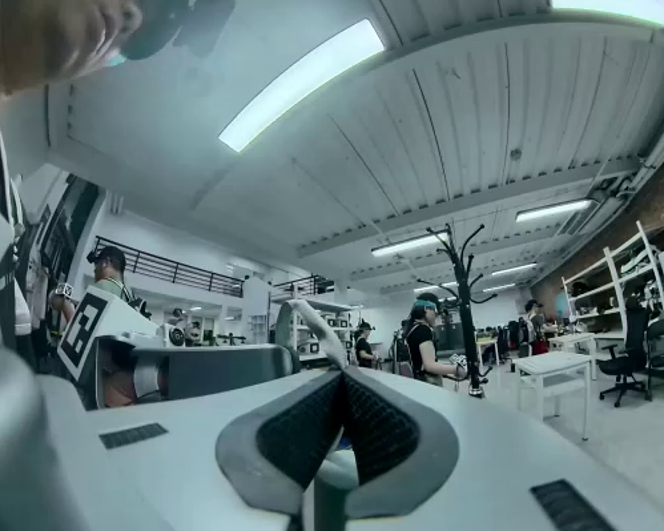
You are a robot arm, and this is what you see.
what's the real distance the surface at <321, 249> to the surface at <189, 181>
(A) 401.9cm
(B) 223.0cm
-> (B) 223.0cm
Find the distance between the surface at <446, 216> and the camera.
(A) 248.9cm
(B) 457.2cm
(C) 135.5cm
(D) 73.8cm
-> (A) 248.9cm
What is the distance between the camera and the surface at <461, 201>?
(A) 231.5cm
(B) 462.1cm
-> (A) 231.5cm
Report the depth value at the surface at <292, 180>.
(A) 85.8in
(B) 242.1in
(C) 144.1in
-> (A) 85.8in
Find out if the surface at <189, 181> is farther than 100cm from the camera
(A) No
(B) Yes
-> (B) Yes
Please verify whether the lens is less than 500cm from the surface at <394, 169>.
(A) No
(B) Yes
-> (B) Yes
